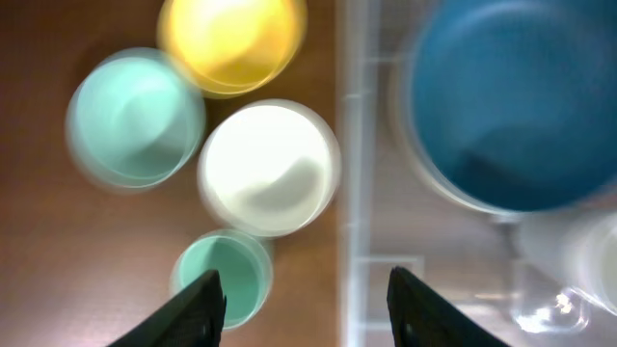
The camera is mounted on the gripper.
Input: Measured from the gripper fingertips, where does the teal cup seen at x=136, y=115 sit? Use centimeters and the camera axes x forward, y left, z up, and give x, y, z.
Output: 23.4, 18.2, 9.6
